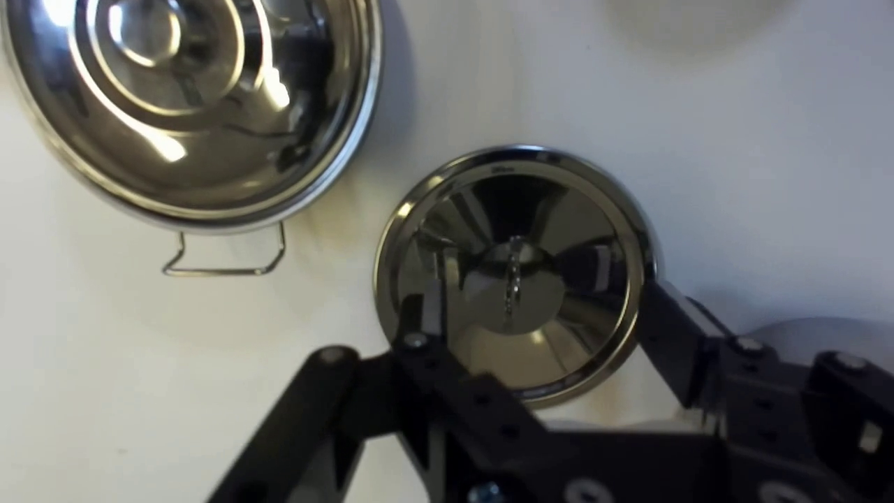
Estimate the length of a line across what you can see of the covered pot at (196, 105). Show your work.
Real size: about 8.4 cm
Edges: (45, 137), (362, 137)
Apparent size = 362 - 45 = 317 px
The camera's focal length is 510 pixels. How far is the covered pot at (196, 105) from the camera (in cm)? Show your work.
Depth = focal length * real size / apparent size = 510 * 8.4 / 317 = 13.5 cm
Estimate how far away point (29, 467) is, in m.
0.210
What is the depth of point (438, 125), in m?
0.167
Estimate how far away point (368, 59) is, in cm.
13.1
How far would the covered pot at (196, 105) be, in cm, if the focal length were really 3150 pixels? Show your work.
Depth = focal length * real size / apparent size = 3150 * 8.4 / 317 = 83.5 cm
